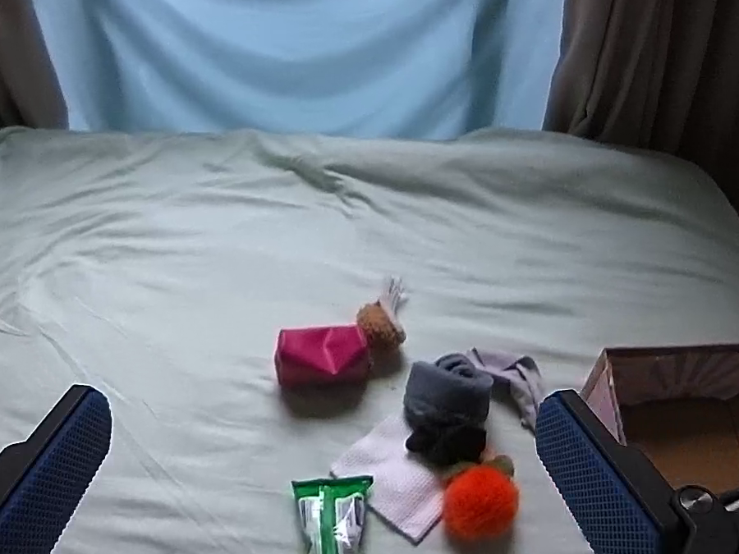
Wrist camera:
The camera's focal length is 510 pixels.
**Question:** Which is farther away in this picture, the pink pouch or the green wipes pack?
**Answer:** the pink pouch

**Question:** If you measured straight from the green wipes pack at <332, 506> to the cardboard box at <728, 421> with a ruler, what would you get? Round it.
**Answer:** 0.48 m

**Question:** For a two-finger grasp, how wide is the pink pouch? Round it.
**Answer:** 0.06 m

**Question:** Whats the length of the pink pouch
Round it.
**Answer:** 0.10 m

**Question:** How far away does the cardboard box sit from the point where this was shot? Round it.
**Answer:** 0.44 m

